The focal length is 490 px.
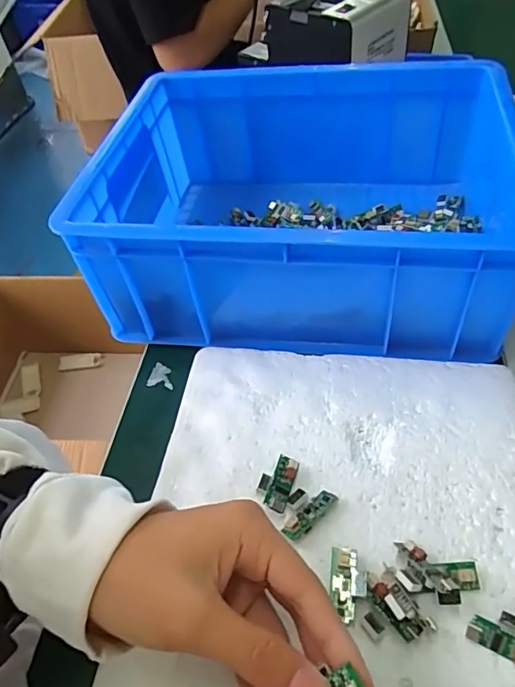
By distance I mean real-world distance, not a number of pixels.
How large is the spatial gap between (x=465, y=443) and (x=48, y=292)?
1074mm

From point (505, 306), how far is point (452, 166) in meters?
0.237

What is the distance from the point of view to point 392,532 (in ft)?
0.972

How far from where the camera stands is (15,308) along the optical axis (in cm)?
119.3

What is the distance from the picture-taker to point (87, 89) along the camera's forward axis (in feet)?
4.106

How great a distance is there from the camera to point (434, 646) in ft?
0.855

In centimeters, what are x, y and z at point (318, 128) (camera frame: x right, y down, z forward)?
(6.4, -22.5, 50.5)

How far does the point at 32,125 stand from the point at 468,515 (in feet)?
8.532

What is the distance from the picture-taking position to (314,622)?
0.223 metres

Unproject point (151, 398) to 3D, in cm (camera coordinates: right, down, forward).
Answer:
(-8.4, 4.4, 40.2)

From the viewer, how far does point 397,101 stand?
46.8 cm

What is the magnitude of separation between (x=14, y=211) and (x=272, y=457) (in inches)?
85.69

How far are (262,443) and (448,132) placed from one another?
367 millimetres

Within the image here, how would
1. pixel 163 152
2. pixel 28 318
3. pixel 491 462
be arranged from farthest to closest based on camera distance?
1. pixel 28 318
2. pixel 163 152
3. pixel 491 462

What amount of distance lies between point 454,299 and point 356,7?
377 mm

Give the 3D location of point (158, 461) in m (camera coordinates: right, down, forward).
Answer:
(-0.070, 0.084, 0.356)

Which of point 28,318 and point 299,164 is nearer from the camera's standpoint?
point 299,164

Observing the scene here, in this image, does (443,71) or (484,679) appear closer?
(484,679)

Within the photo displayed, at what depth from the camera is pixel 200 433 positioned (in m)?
0.360

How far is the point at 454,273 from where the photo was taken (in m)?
0.330

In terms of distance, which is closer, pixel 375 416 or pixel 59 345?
pixel 375 416

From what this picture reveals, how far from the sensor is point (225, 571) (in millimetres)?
230

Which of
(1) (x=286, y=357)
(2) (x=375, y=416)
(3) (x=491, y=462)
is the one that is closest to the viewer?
(3) (x=491, y=462)
